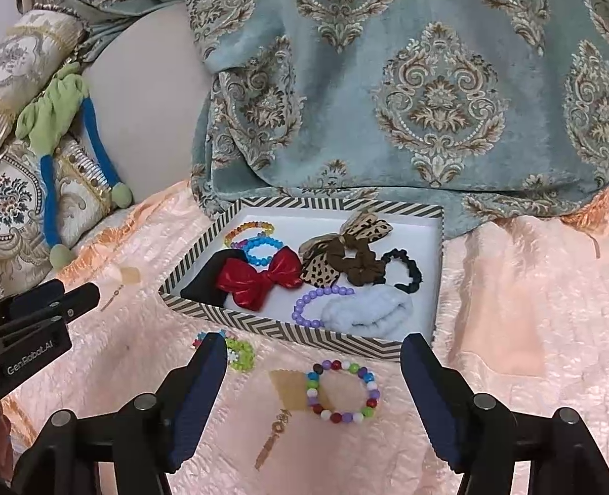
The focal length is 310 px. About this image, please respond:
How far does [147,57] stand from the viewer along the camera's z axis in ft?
1.954

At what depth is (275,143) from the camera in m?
0.563

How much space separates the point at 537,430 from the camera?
0.179ft

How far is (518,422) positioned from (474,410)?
1.4 centimetres

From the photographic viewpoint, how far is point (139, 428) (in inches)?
2.38

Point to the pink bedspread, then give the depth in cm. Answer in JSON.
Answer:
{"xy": [533, 330], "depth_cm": 25.6}

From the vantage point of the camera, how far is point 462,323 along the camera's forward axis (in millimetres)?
276

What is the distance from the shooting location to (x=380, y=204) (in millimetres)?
435

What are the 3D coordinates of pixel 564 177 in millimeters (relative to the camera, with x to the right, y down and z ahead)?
(412, -116, 361)

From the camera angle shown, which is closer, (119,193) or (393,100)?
(393,100)

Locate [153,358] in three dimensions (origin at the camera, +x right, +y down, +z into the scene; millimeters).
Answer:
(-181, 130, 323)

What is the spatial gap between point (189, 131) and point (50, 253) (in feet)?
1.449

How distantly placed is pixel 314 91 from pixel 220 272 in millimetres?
325

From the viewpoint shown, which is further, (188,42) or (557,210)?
(188,42)

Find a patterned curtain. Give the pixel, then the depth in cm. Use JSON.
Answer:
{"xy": [407, 51], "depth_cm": 40.8}

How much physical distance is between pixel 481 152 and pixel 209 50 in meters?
0.500

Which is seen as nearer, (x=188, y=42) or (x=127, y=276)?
(x=127, y=276)

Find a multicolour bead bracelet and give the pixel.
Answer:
(341, 390)

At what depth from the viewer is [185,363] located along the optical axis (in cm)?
31.7

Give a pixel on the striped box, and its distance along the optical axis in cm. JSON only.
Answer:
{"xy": [285, 330], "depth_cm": 30.4}

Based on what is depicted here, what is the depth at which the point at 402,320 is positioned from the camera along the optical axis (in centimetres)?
29.7
